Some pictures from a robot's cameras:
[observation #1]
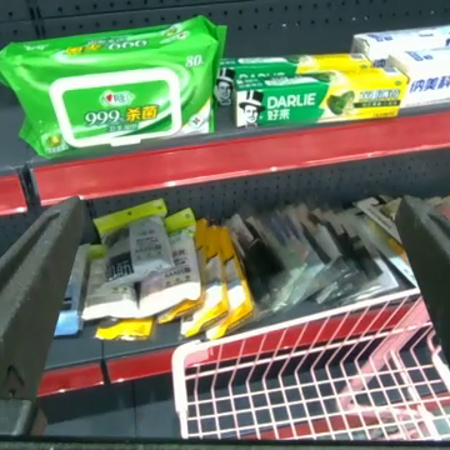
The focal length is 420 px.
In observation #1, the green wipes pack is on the left.
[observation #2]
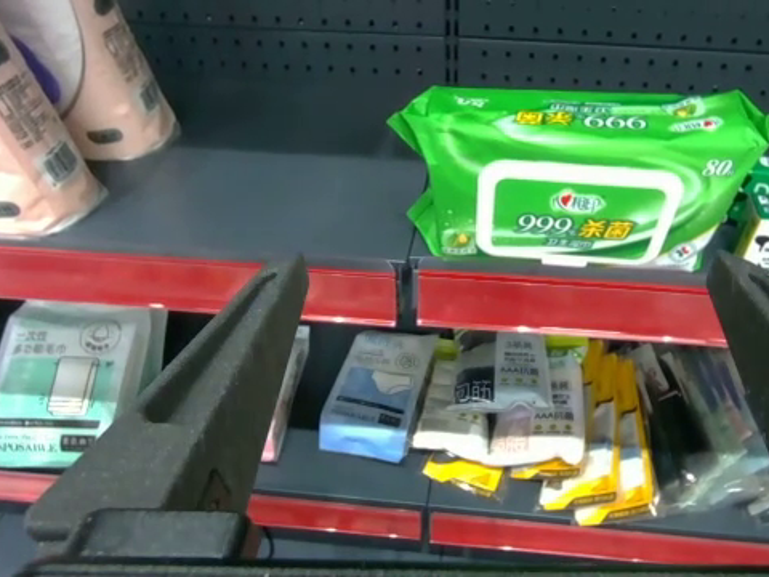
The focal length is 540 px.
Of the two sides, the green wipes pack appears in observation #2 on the right.
